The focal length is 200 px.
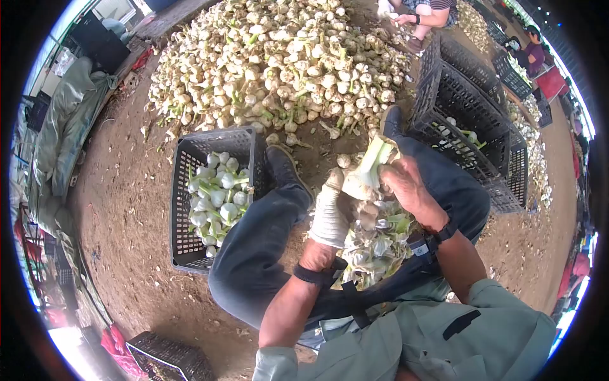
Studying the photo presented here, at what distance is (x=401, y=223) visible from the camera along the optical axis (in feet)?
2.097

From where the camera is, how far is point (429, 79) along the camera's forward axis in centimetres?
64.3

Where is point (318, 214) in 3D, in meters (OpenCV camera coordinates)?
(0.018, 0.047, 0.292)

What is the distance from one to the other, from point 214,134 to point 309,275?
0.509 meters

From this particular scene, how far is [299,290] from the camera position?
294 millimetres

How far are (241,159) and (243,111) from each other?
7.97 inches

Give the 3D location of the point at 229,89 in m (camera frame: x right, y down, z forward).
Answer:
(-0.324, -0.398, 0.704)

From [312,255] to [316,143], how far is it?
1.826ft

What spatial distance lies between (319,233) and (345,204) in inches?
2.88

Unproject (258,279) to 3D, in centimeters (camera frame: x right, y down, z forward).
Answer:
(-8.9, 17.5, 31.6)

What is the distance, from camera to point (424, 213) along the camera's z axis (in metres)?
0.286

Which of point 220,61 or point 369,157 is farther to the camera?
point 220,61

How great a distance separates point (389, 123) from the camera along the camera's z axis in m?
0.687

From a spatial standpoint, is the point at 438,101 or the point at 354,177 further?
the point at 438,101

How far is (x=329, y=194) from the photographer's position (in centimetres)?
28.4

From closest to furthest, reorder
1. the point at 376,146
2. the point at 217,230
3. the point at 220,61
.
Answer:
the point at 376,146 < the point at 217,230 < the point at 220,61

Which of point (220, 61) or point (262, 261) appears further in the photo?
point (220, 61)

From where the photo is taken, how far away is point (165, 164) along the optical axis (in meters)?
0.780

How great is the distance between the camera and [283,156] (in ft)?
2.187

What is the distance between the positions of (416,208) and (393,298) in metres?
0.248

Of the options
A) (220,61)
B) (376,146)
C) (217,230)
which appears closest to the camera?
(376,146)

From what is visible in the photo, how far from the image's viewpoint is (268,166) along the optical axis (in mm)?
693

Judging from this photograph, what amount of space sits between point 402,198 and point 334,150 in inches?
20.02
